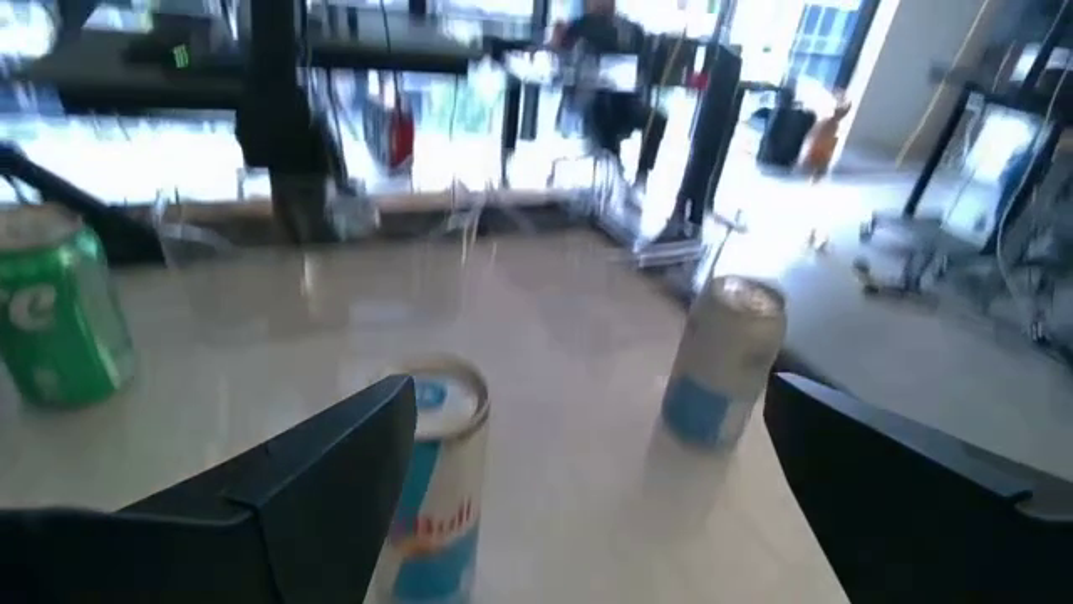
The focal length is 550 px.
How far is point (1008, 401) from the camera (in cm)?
220.0
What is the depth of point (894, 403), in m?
2.104
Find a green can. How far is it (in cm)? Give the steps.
Position in the image: (64, 336)
Edges: (67, 213), (67, 406)
Size in the image = 406 − 213 = 193 px
Real size ≈ 13.0 cm
Distance = focal length × real size ÷ size in the image = 550 × 13.0 ÷ 193 = 37.0 cm
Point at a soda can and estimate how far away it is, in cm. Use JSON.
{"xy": [735, 326], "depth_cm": 36.2}
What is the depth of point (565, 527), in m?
0.350
